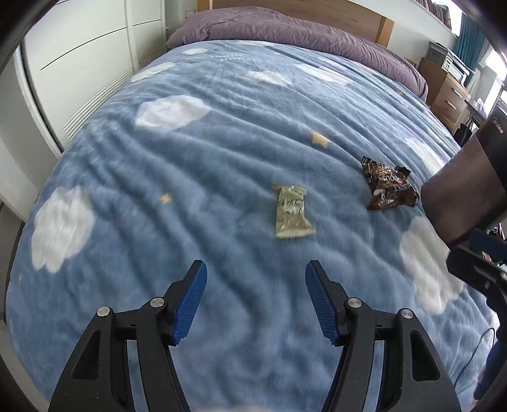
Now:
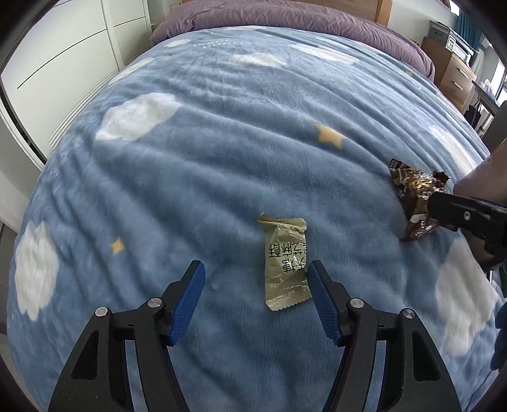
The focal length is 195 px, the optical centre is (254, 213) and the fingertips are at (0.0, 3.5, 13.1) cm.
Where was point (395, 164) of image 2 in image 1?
[366, 160]
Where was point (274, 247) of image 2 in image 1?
[280, 200]
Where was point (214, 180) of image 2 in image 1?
[241, 160]
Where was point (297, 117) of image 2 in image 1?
[297, 125]
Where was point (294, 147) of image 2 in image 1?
[295, 145]
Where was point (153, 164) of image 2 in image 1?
[196, 147]
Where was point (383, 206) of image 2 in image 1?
[354, 186]
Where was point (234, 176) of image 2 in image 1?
[254, 159]
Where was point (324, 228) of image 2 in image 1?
[313, 195]
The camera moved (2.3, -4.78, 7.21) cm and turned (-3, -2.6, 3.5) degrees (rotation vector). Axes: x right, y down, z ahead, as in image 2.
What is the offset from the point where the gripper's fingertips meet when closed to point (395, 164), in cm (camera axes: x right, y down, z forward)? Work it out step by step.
In image 1: (366, 160)
Lens distortion: too large to triangulate
Estimated depth ≈ 15.0 cm
Right of the camera ≈ 13.9 cm
Down from the camera ≈ -4.9 cm
Offset = (right, down, depth) − fingertips = (13.9, -4.9, 15.0) − (0.0, 3.5, 13.1) = (13.9, -8.4, 1.9) cm
Would closing now pinch that exact spot? no
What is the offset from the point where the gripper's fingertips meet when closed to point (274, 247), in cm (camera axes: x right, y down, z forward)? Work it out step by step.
In image 1: (280, 200)
Lens distortion: small
With the camera's turn undone = (280, 200) rotated by (3, 2.6, -3.5) degrees = (288, 188)
Disparity in y = 188 − 247 = -59 px
Pixels from centre = 188 − 213 = -25 px
Depth = (focal length × move down − pixels from centre × move ahead) / disparity = (195 × (-4.78) − (-25) × 7.21) / (-59) = (-932.1 − (-180.25)) / (-59) = -751.85 / (-59) = 12.7 cm
Right of the camera = (x − centre x) × depth / focal length = (274 − 254) × 12.7 / 195 = 1.3 cm
Down from the camera = (y − centre y) × depth / focal length = (247 − 213) × 12.7 / 195 = 2.2 cm
Offset = (right, down, depth) − fingertips = (1.3, 2.2, 12.7) − (0.0, 3.5, 13.1) = (1.3, -1.3, -0.4) cm
Would closing now pinch that exact spot? maybe
